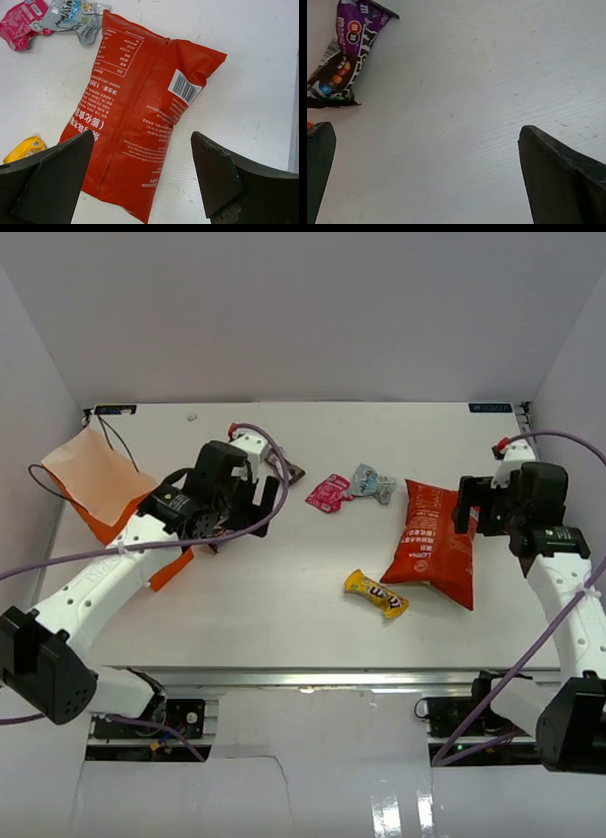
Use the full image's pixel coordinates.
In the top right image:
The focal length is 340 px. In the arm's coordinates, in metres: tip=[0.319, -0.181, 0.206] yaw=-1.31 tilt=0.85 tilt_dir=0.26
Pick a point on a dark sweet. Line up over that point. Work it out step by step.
Dark sweet: pixel (349, 48)
Going straight down, the gripper lands at: (433, 104)
Gap right in the picture: about -0.074 m
Gap up in the picture: about 0.052 m
Picture right, in the arm's axes = (cos(yaw), sin(yaw)) = (cos(-1.31), sin(-1.31)) = (0.258, -0.966)
Picture up, in the arm's axes = (-sin(yaw), cos(yaw)) = (0.966, 0.258)
Move = gap right * picture right + gap up * picture up = -0.074 * (0.258, -0.966) + 0.052 * (0.966, 0.258) = (0.031, 0.085) m
Goal = tip + move = (0.319, -0.181) + (0.031, 0.085) = (0.350, -0.096) m
Length of the move = sqrt(0.031^2 + 0.085^2) = 0.090 m
Lined up before the move (within 0.02 m)? 0.090 >= 0.02, so no
